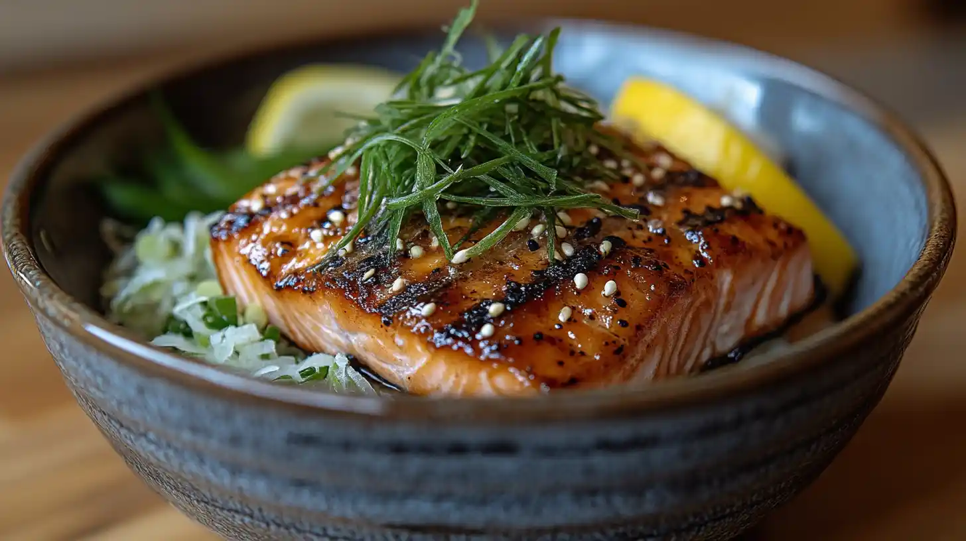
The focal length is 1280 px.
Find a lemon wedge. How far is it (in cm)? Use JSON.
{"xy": [733, 167], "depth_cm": 24.3}
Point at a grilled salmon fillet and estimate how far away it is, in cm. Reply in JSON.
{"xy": [516, 286], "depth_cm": 19.5}
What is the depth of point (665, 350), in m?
0.196
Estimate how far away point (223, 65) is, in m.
0.283
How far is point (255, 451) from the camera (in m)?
0.168
